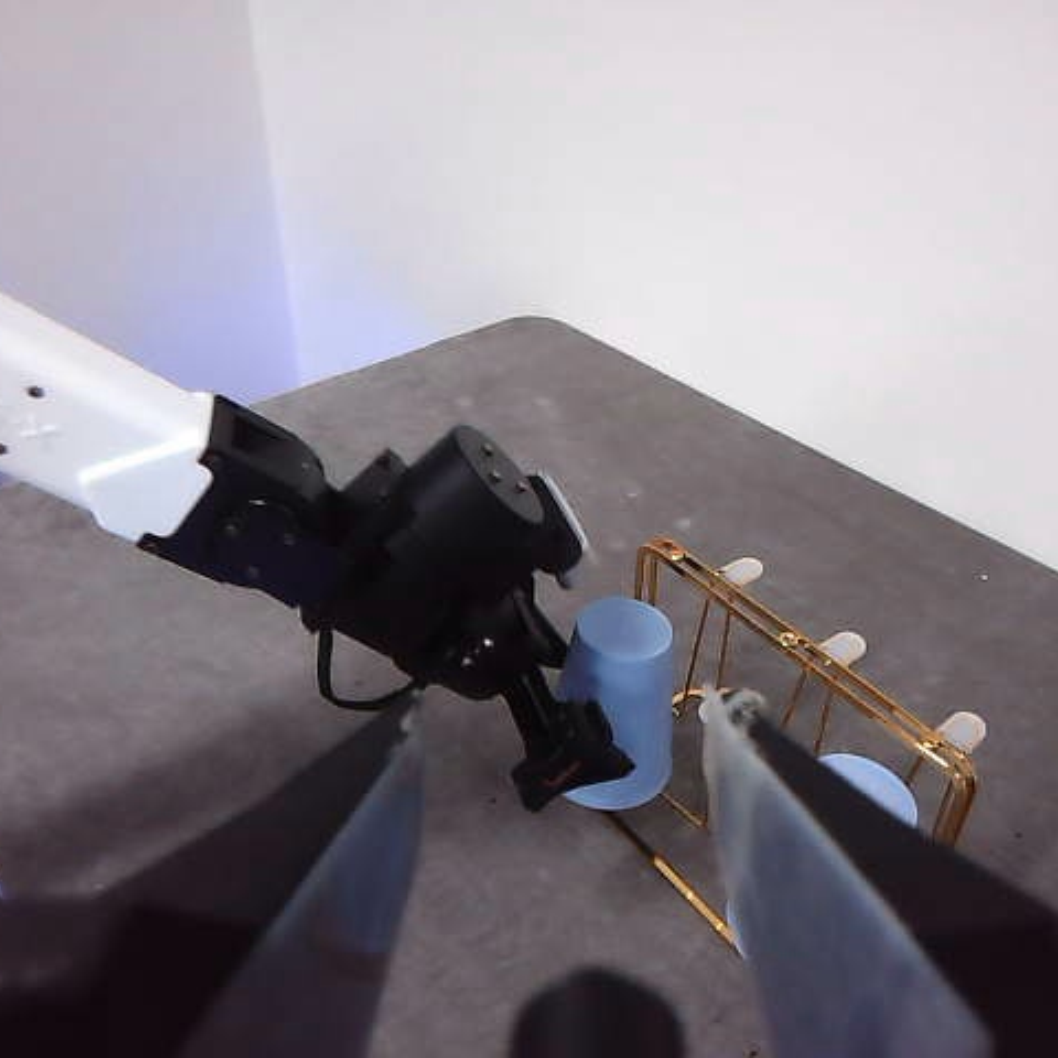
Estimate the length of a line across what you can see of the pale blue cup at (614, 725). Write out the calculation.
Physical span ≈ 12.4 cm
Opposite edges: (614, 598), (614, 807)
Apparent span = 807 - 598 = 209 px
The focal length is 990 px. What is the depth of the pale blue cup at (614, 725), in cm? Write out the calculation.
Depth = focal length * physical span / apparent span = 990 * 12.4 / 209 = 58.7 cm
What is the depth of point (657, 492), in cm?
92.6
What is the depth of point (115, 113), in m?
1.259
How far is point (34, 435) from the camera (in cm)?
37.0
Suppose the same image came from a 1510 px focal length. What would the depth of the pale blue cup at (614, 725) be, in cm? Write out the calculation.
Depth = focal length * physical span / apparent span = 1510 * 12.4 / 209 = 89.6 cm
